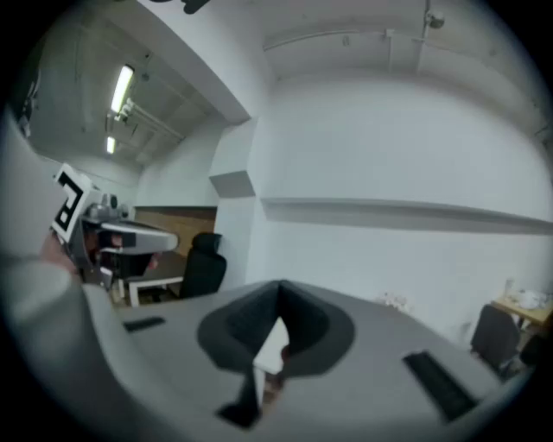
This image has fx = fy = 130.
[INFO] 3D dist the spot at pixel 174,180 to the spot at pixel 273,229: 1.988 metres
[INFO] the spot at pixel 336,236 z distance from camera: 0.818 metres
[INFO] the spot at pixel 244,172 depth estimate: 0.818 metres
[INFO] the spot at pixel 273,229 farther than the spot at pixel 301,265 by: 0.140 metres
[INFO] the spot at pixel 207,283 depth value: 0.787 metres
[INFO] lens-to-spot at pixel 253,210 distance: 0.898 metres
[INFO] viewer distance to the spot at pixel 174,180: 1.784 metres
